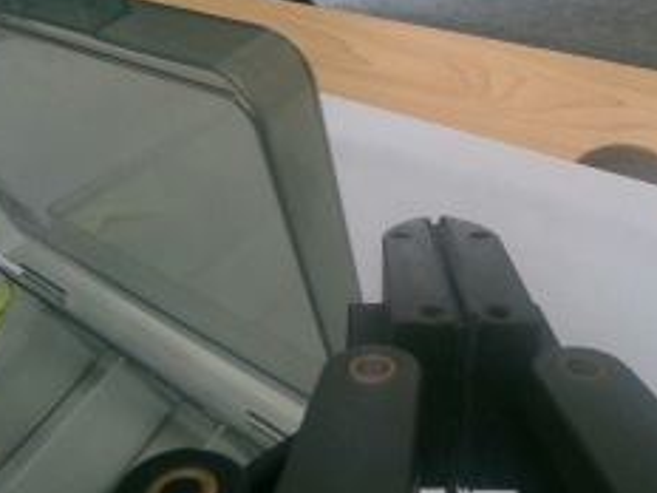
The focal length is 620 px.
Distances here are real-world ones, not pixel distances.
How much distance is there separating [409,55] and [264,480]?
14.17 inches

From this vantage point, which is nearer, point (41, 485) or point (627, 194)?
point (41, 485)

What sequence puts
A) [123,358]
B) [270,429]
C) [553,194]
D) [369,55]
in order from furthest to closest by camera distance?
[369,55]
[553,194]
[123,358]
[270,429]

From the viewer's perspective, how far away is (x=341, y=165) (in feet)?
1.017

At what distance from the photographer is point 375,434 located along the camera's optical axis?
0.060 metres

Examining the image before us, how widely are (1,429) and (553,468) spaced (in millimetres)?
239

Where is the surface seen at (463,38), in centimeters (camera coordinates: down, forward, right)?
(-13.2, 38.4, 8.6)

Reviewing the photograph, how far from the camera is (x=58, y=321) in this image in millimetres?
248

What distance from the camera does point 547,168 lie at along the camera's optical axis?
10.86 inches

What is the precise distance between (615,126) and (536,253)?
0.109m

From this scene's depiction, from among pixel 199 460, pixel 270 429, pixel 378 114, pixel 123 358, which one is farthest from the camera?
pixel 378 114

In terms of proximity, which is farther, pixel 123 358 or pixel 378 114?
pixel 378 114

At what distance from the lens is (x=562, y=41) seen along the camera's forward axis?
1.323 m

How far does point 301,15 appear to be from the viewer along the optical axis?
17.48 inches

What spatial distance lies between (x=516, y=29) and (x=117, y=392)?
138.8 centimetres

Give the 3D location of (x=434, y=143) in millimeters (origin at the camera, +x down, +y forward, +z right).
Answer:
(-52, 304, 53)

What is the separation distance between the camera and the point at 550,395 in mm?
66

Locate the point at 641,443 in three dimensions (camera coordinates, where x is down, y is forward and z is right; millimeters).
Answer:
(19, 58, 31)

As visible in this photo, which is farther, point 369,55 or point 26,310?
point 369,55

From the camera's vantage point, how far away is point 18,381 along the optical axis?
0.244 m

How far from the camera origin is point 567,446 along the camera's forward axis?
0.061 m

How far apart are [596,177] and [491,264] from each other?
0.654ft
